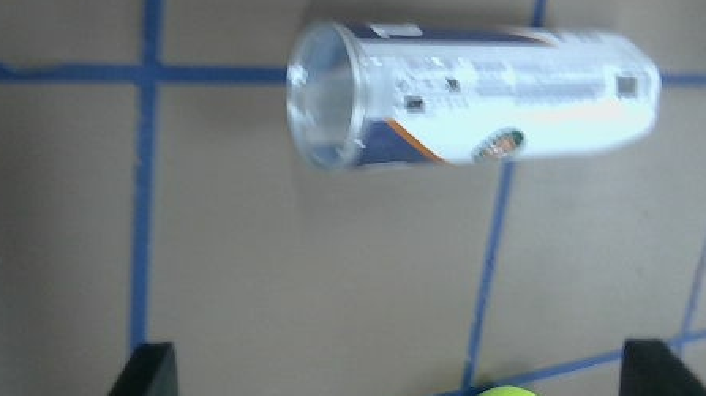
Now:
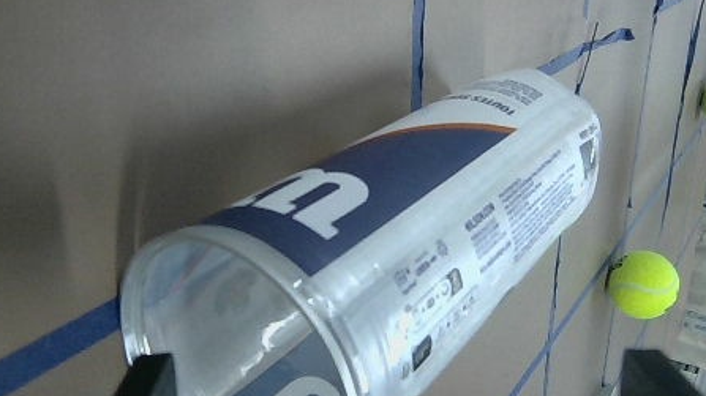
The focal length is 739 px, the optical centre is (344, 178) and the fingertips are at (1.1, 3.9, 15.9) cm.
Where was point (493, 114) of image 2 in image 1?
[548, 38]
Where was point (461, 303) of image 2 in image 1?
[456, 102]
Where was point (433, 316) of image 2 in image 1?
[429, 94]
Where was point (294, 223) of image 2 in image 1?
[369, 28]
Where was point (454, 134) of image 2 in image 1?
[505, 34]
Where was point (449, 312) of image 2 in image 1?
[444, 100]
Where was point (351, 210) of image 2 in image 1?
[406, 35]
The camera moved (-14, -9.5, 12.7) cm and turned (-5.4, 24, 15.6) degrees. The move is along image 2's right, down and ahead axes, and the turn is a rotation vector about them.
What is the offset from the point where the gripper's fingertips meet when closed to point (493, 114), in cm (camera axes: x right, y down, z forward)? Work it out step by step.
Same point in image 1: (548, 38)
Lens distortion: small
Corrected for the turn = (548, 38) rotated by (5.4, -24, -15.6) degrees = (182, -41)
Shift in x = 182 − 493 = -311 px
Pixels from centre = 182 − 344 = -162 px
Depth = (focal length × move right − pixels from centre × move ahead) / shift = (739 × (-14) − (-162) × 12.7) / (-311) = (-10346 − (-2057.4)) / (-311) = -8288.6 / (-311) = 26.7 cm
Right of the camera = (x − centre x) × depth / focal length = (493 − 344) × 26.7 / 739 = 5.4 cm
Down from the camera = (y − centre y) × depth / focal length = (114 − 178) × 26.7 / 739 = -2.3 cm
Offset = (right, down, depth) − fingertips = (5.4, -2.3, 26.7) − (1.1, 3.9, 15.9) = (4.3, -6.2, 10.8) cm
Would the fingertips close on that exact spot? no
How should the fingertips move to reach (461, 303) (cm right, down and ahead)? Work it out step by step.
Same point in image 1: (456, 102)
Lens distortion: small
Corrected for the turn = (456, 102) rotated by (5.4, -24, -15.6) degrees = (107, 42)
Shift in x = 107 − 461 = -354 px
Pixels from centre = 107 − 344 = -237 px
Depth = (focal length × move right − pixels from centre × move ahead) / shift = (739 × (-14) − (-237) × 12.7) / (-354) = (-10346 − (-3009.9)) / (-354) = -7336.1 / (-354) = 20.7 cm
Right of the camera = (x − centre x) × depth / focal length = (461 − 344) × 20.7 / 739 = 3.3 cm
Down from the camera = (y − centre y) × depth / focal length = (303 − 178) × 20.7 / 739 = 3.5 cm
Offset = (right, down, depth) − fingertips = (3.3, 3.5, 20.7) − (1.1, 3.9, 15.9) = (2.2, -0.4, 4.8) cm
Would the fingertips close on that exact spot? no
